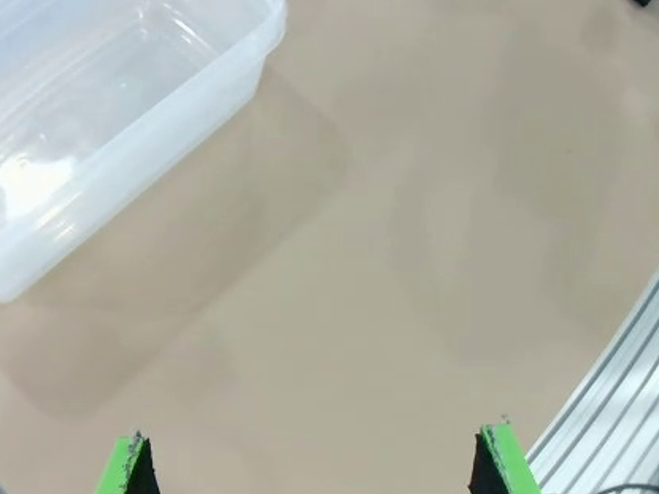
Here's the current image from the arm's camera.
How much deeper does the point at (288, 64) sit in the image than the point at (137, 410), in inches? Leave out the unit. 4.7
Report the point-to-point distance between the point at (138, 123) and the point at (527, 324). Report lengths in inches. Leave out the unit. 13.6
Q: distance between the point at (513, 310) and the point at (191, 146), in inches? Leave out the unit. 11.9
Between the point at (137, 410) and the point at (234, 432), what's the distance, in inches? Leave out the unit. 2.9
